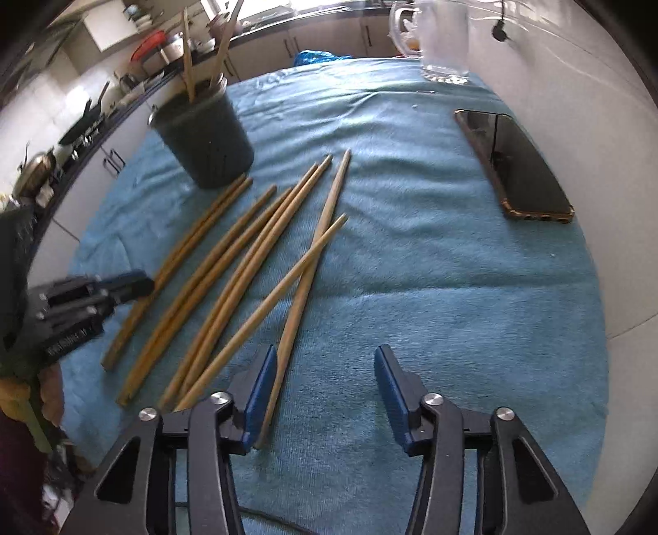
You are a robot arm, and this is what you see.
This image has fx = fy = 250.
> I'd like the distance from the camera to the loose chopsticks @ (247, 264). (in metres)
0.177 metres
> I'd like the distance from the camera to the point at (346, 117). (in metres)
0.240 metres
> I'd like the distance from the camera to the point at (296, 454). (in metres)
0.118 metres
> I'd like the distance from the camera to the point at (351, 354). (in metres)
0.138 metres
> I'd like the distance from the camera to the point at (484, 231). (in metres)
0.151 metres
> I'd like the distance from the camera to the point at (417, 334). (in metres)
0.134 metres
